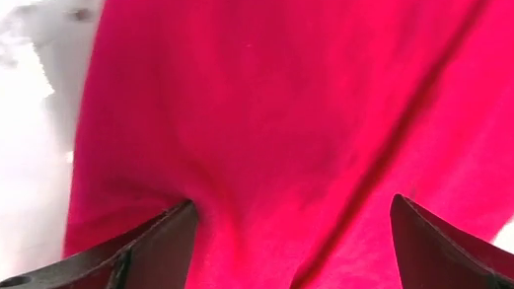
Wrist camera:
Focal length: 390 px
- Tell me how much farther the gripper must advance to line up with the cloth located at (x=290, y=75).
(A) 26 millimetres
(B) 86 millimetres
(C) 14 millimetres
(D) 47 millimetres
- A
